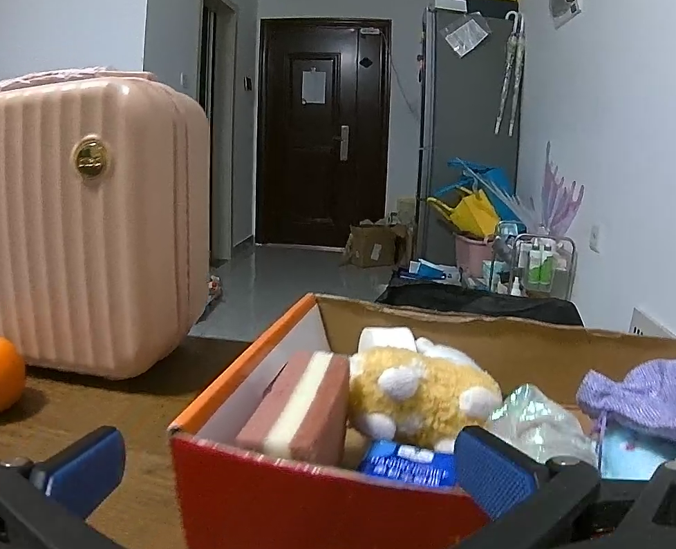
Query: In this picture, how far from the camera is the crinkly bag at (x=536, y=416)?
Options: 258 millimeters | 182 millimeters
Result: 258 millimeters
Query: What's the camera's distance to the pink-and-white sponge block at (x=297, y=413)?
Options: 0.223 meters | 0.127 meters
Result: 0.223 meters
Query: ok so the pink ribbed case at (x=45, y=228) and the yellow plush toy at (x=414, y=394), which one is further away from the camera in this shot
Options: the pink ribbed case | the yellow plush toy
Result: the pink ribbed case
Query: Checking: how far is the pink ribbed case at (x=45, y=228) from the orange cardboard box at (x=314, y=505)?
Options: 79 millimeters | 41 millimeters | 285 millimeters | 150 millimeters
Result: 285 millimeters
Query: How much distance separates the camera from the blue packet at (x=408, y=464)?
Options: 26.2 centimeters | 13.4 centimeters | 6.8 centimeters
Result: 26.2 centimeters
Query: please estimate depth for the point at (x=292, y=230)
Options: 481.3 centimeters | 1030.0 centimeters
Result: 481.3 centimeters
